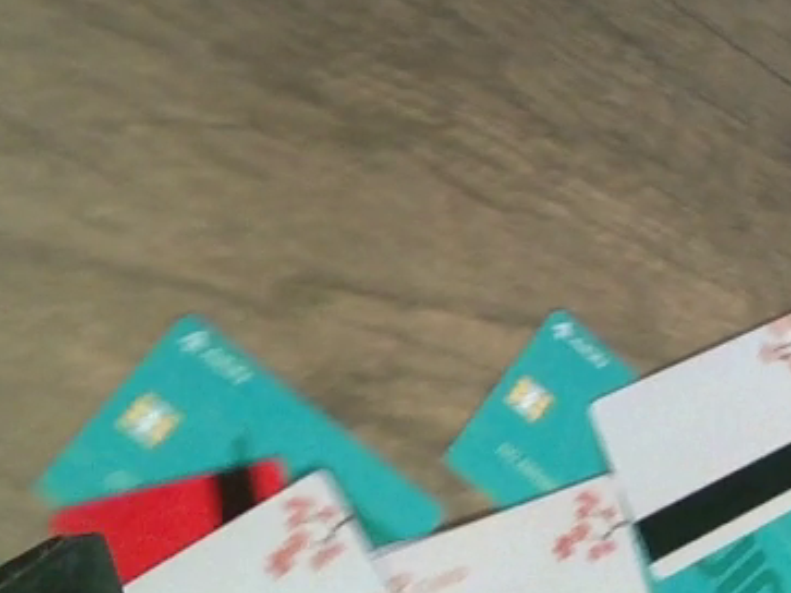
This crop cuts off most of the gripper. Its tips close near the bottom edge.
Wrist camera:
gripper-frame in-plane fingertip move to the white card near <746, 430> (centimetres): 7.0 to the right, 8.1 down
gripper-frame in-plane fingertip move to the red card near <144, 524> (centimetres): 8.9 to the left, 7.1 down
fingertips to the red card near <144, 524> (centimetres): 14.4
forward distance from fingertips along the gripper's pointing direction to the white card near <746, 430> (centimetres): 14.1
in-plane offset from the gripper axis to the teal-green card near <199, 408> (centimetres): 7.8 to the left, 5.0 down
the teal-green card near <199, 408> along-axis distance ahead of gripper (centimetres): 10.7
